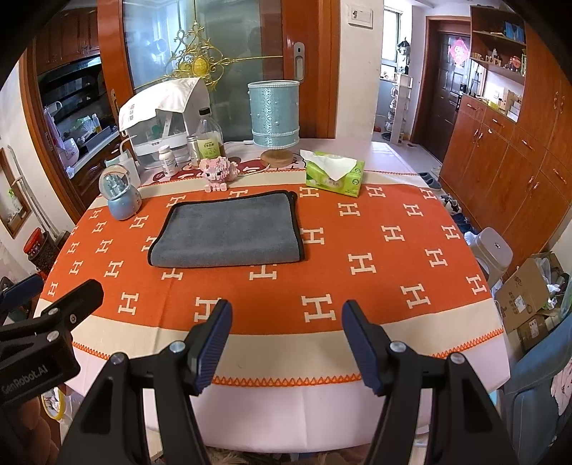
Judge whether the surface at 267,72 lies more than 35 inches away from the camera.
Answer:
Nope.
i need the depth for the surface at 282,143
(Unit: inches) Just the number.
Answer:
21.1
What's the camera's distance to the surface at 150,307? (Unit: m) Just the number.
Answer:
0.321
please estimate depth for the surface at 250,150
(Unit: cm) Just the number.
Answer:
69.8
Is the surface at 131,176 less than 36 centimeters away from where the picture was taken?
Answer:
Nope.
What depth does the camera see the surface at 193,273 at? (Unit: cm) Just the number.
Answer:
37.0
